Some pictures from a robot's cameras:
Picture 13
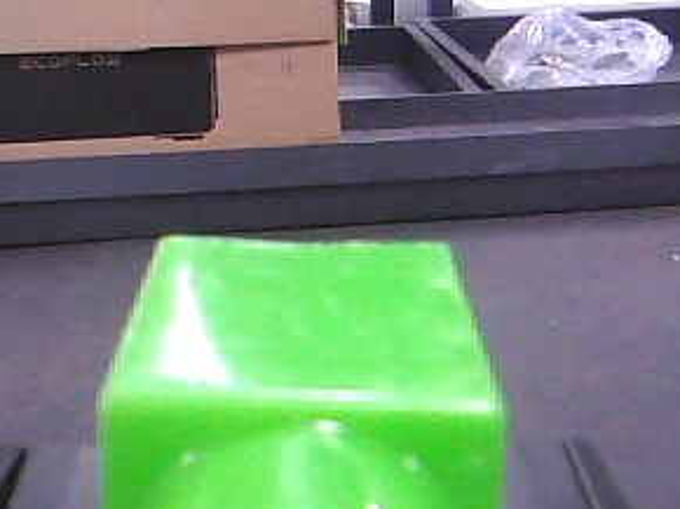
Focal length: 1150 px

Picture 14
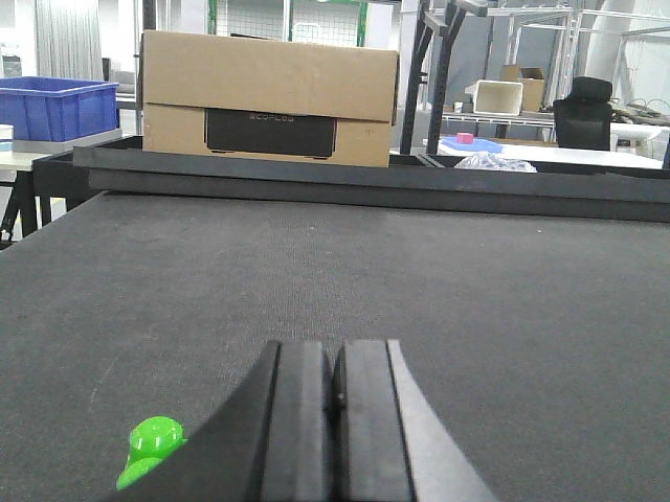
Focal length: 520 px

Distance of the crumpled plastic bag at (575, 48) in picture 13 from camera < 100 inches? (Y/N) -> Y.
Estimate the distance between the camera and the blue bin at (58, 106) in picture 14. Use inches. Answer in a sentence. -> In camera coordinates, the blue bin at (58, 106) in picture 14 has a depth of 56.7 inches.
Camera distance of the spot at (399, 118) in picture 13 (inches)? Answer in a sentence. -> From the lens, the spot at (399, 118) in picture 13 is about 47.7 inches away.
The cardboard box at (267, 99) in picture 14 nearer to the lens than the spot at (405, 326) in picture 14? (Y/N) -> N.
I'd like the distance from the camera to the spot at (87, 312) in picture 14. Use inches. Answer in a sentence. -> The depth of the spot at (87, 312) in picture 14 is 20.0 inches.
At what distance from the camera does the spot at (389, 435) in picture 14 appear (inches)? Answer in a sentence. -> The estimated depth of the spot at (389, 435) in picture 14 from the camera is 3.1 inches.
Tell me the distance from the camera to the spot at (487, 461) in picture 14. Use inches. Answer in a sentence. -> The spot at (487, 461) in picture 14 sits 13.7 inches from the camera.
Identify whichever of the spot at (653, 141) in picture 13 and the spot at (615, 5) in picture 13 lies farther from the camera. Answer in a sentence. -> Of the spot at (653, 141) in picture 13 and the spot at (615, 5) in picture 13, the one sitting further away is the spot at (615, 5) in picture 13.
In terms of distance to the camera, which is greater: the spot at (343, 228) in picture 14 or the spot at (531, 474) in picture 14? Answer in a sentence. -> Between the spot at (343, 228) in picture 14 and the spot at (531, 474) in picture 14, the more distant from the lens is the spot at (343, 228) in picture 14.
